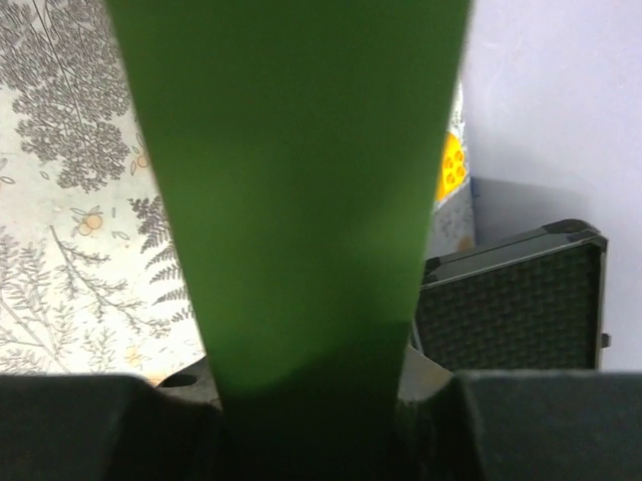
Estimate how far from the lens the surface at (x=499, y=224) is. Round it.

Its depth is about 60 cm.

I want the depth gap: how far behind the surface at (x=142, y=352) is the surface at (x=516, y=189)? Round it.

The surface at (x=516, y=189) is 21 cm farther back.

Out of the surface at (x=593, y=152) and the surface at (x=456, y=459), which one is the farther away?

The surface at (x=593, y=152) is further away.

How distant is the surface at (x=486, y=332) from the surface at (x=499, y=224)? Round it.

They're about 17 cm apart.

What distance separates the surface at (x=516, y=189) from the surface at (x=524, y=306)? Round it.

I get 15 cm.

